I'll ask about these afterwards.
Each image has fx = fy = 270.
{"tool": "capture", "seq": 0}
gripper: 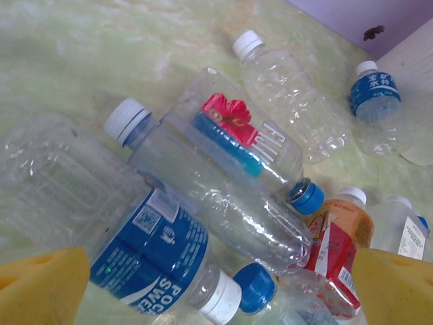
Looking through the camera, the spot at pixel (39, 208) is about 12.7 centimetres away.
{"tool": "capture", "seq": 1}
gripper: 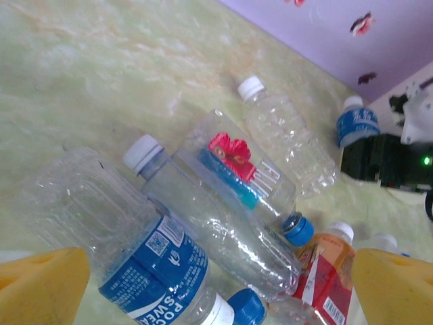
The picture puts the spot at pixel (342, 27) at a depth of 51.7 centimetres.
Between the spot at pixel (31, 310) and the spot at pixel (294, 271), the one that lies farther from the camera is the spot at pixel (294, 271).
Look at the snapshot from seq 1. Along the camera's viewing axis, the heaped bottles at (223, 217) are 21.4 centimetres out.
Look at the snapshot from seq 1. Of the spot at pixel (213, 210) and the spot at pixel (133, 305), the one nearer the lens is the spot at pixel (133, 305).
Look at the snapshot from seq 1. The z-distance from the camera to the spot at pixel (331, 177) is 30.2 centimetres.
